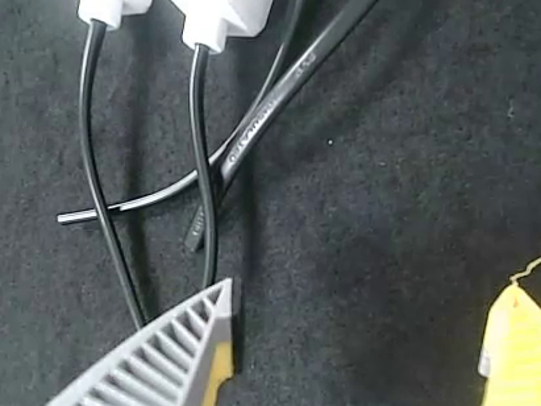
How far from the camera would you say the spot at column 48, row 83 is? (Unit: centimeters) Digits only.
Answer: 20.2
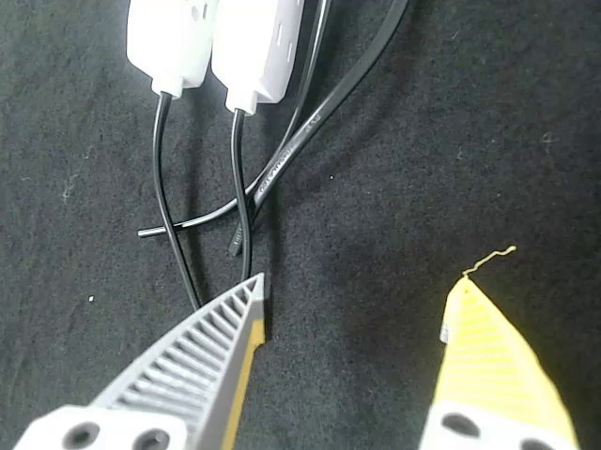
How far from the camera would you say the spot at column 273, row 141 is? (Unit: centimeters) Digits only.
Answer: 17.1
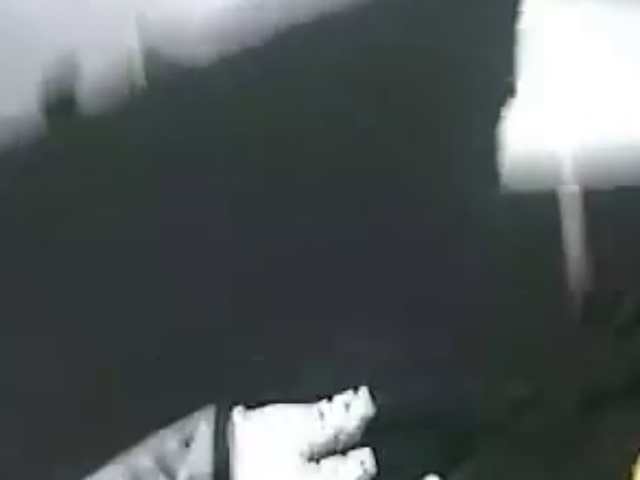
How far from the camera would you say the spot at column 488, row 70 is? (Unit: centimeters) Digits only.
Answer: 50.2
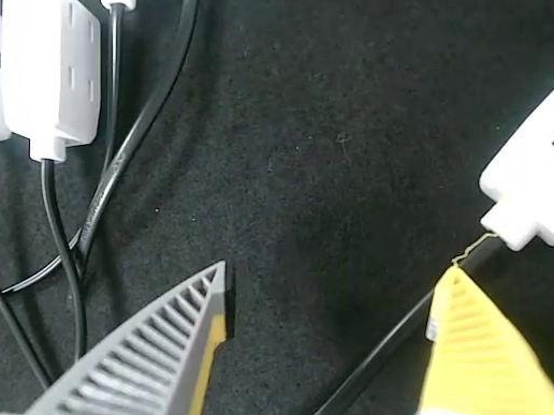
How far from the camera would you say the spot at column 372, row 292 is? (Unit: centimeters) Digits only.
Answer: 15.0
